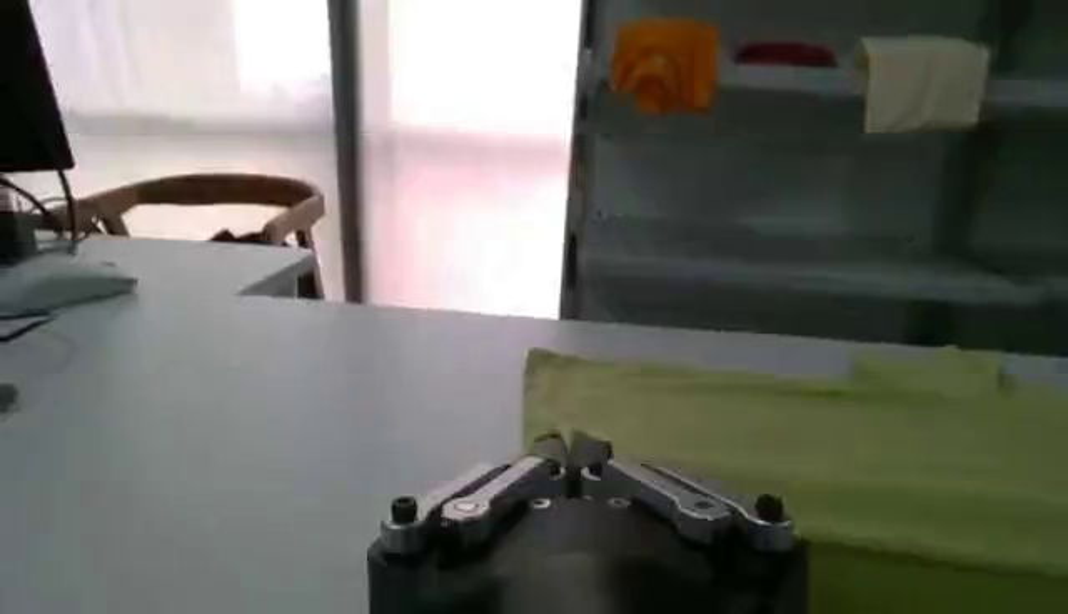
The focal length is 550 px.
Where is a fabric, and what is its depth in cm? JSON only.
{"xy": [928, 70], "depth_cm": 93.8}
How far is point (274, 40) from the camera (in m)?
1.580
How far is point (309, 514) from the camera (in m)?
0.280
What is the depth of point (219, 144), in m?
1.692
